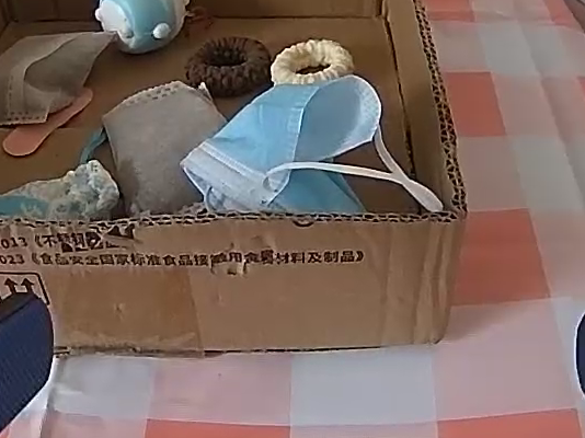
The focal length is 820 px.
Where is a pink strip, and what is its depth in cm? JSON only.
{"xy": [22, 142], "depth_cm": 39.2}
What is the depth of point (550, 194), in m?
0.395
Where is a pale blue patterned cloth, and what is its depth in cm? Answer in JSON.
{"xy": [50, 196], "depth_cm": 33.9}
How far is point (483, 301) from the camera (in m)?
0.342
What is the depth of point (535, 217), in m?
0.383
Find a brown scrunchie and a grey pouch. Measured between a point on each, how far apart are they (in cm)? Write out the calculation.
Brown scrunchie: at (228, 65), depth ≈ 45.7 cm
Grey pouch: at (160, 145), depth ≈ 37.0 cm
Gap across the image ≈ 4.7 cm
Depth gap = 45.7 − 37.0 = 8.7 cm
Total distance = √(gap across the image² + depth gap²) = √(4.7² + 8.7²) = 9.9 cm
